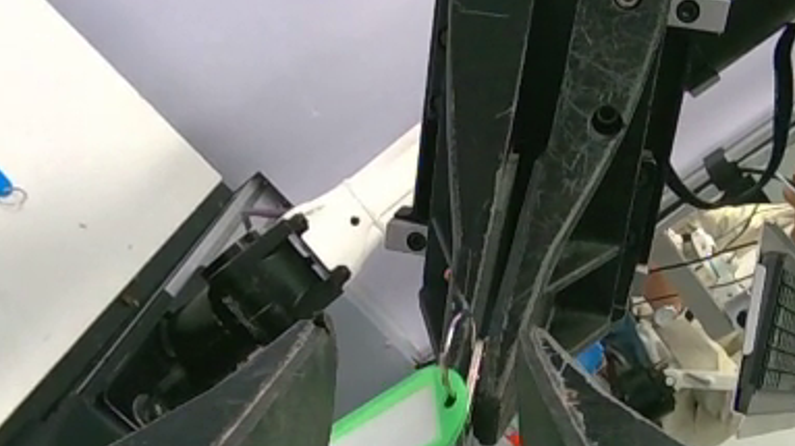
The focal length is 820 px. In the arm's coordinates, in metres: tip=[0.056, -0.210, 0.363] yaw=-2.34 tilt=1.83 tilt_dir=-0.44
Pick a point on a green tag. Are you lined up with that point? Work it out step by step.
Green tag: at (385, 442)
Going straight down, the gripper lands: below the picture
Gap right in the picture ≈ 0.016 m
Gap up in the picture ≈ 0.003 m
Picture right, in the arm's axes = (cos(yaw), sin(yaw)) = (cos(-2.34), sin(-2.34)) = (-0.696, -0.718)
Picture up, in the arm's axes = (-sin(yaw), cos(yaw)) = (0.718, -0.696)
Move = gap right × picture right + gap up × picture up = 0.016 × (-0.696, -0.718) + 0.003 × (0.718, -0.696) = (-0.009, -0.014) m
Goal = tip + move = (0.056, -0.210) + (-0.009, -0.014) = (0.047, -0.224) m
Length of the move = √((-0.009)² + (-0.014)²) = 0.017 m
Lined up (within 0.02 m)? 0.017 < 0.02, so yes
